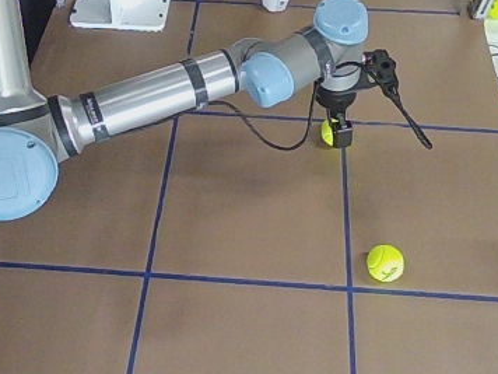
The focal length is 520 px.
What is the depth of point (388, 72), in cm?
84.6
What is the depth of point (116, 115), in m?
0.77
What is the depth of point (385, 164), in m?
1.17
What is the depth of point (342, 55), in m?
0.74
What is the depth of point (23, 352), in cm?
94.1
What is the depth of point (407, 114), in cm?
125.8
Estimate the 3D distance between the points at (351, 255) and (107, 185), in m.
0.54
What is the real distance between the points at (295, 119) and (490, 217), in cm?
47.3
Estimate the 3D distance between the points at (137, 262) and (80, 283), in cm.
11.5
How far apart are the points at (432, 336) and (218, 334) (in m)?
0.40
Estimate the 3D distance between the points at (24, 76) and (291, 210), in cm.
64.7
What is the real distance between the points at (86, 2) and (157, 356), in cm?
96.8
